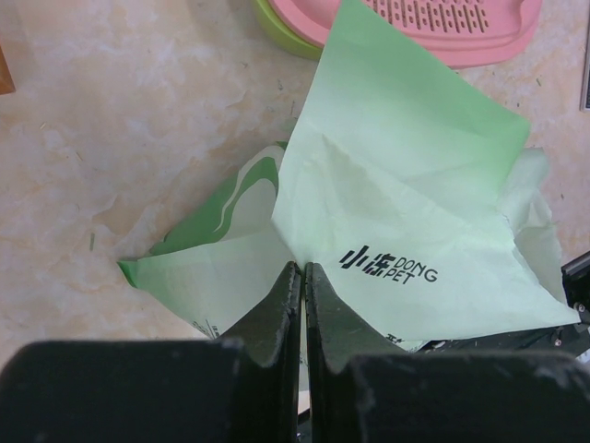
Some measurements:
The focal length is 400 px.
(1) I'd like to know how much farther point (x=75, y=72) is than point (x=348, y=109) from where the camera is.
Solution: ~19.2 cm
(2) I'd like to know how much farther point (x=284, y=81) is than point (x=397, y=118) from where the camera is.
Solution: ~24.1 cm
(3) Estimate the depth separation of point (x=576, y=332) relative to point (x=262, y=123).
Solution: ~12.4 cm
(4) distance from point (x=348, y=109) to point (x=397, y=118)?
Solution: ~1.9 cm
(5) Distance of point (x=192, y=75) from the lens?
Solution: ~35.8 cm
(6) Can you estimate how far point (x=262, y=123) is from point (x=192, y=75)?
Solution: ~7.5 cm
